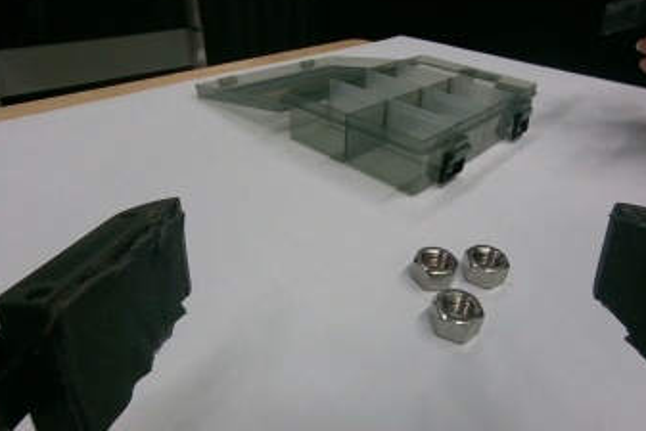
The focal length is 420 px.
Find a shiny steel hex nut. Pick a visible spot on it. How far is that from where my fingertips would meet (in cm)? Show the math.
Where the fingertips would meet: pixel (388, 229), depth: about 11.4 cm
Shiny steel hex nut: pixel (432, 269), depth: about 20.7 cm
Ahead = object depth - fingertip depth = 20.7 - 11.4 = 9.3 cm
Right of the fingertips: about 3.0 cm
Down from the fingertips: about 2.6 cm
Total distance = sqrt(ahead^2 + right^2 + down^2) = sqrt(9.3^2 + 3.0^2 + 2.6^2) = 10.1 cm
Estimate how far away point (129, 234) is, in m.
0.07
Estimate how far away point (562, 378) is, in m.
0.17
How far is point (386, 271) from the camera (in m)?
0.22
